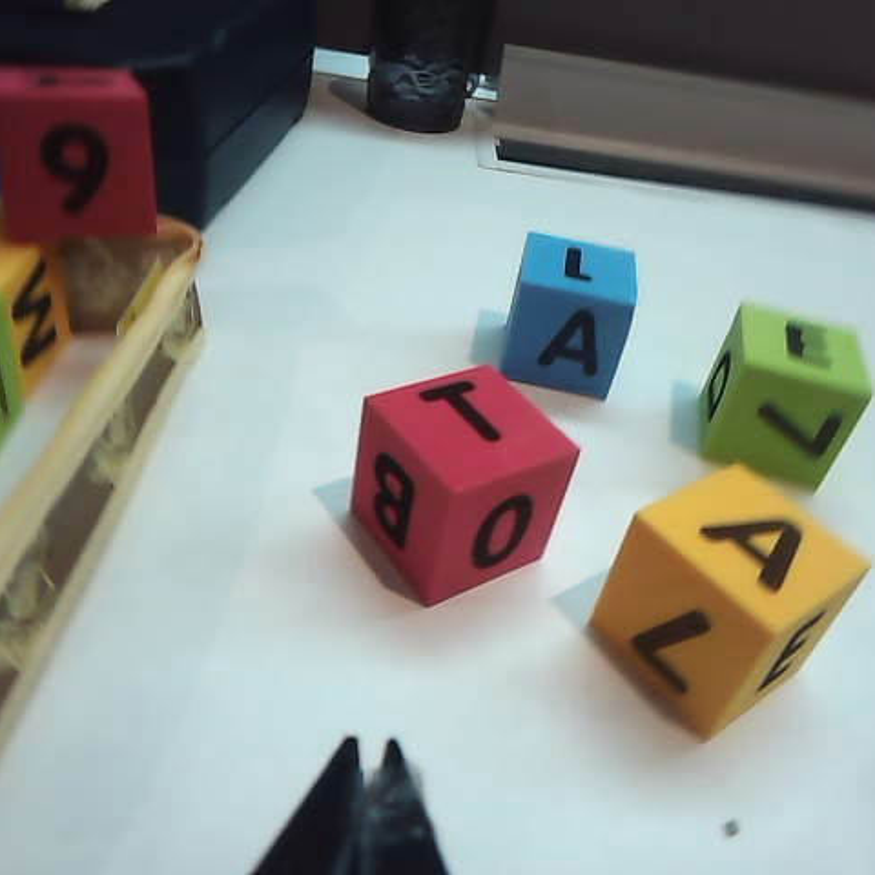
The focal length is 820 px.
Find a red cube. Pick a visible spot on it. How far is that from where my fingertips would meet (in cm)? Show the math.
Where the fingertips would meet: at (368, 771), depth ~ 9.5 cm
Red cube: at (462, 482), depth ~ 23.9 cm
Ahead = object depth - fingertip depth = 23.9 - 9.5 = 14.4 cm
Right of the fingertips ~ 1.3 cm
Down from the fingertips ~ -2.6 cm
Total distance = sqrt(ahead**2 + right**2 + down**2) = sqrt(14.4**2 + 1.3**2 + (-2.6)**2) = 14.7 cm
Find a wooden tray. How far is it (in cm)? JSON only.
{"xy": [53, 513], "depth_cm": 22.2}
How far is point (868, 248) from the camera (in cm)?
57.6
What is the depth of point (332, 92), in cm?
65.8
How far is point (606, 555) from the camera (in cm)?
29.8
